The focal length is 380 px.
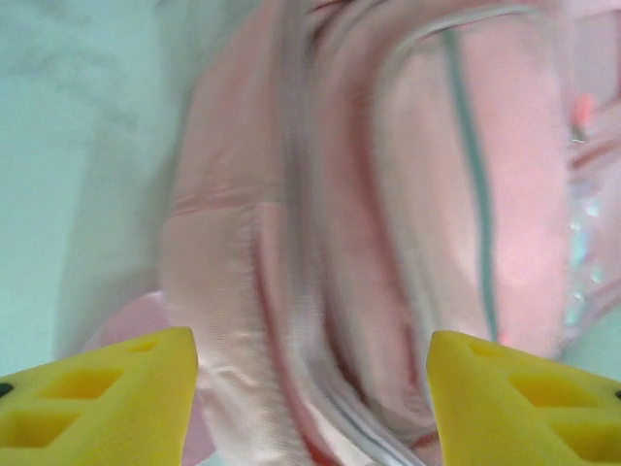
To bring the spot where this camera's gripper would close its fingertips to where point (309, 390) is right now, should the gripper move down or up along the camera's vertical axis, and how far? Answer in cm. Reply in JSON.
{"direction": "down", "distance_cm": 2.9}

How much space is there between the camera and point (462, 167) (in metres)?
0.177

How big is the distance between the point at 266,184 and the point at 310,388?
0.076 m

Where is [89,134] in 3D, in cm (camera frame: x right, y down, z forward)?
(-7.9, -3.5, 13.5)

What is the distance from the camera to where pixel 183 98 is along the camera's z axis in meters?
0.157

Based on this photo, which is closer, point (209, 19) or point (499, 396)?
point (499, 396)

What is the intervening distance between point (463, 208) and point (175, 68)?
141 millimetres

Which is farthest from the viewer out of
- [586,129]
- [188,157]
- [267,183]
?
[586,129]

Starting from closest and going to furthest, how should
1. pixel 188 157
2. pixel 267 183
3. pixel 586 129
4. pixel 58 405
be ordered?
1. pixel 58 405
2. pixel 267 183
3. pixel 188 157
4. pixel 586 129

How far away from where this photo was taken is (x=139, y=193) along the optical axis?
5.86 inches

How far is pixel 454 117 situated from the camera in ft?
0.566

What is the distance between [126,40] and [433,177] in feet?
0.443

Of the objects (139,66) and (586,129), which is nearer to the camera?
(139,66)

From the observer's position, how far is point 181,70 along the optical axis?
0.507 feet

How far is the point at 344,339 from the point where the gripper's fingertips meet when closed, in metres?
0.080

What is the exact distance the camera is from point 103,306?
14.5 centimetres

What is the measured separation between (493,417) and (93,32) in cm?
16.2

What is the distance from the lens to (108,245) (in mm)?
143

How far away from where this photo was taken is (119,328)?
150 mm

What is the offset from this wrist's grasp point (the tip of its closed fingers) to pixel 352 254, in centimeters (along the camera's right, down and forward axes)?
(1.8, -1.9, 7.2)

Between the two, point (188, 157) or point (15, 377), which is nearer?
point (15, 377)

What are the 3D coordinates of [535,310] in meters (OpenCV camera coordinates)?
(0.144, 0.050, 0.240)

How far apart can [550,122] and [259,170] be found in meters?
0.179

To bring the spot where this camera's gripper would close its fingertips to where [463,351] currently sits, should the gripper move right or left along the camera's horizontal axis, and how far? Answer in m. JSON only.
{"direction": "right", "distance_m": 0.031}

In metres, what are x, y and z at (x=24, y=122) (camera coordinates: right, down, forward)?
(-0.092, -0.035, 0.122)

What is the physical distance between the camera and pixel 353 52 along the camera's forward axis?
0.158 meters
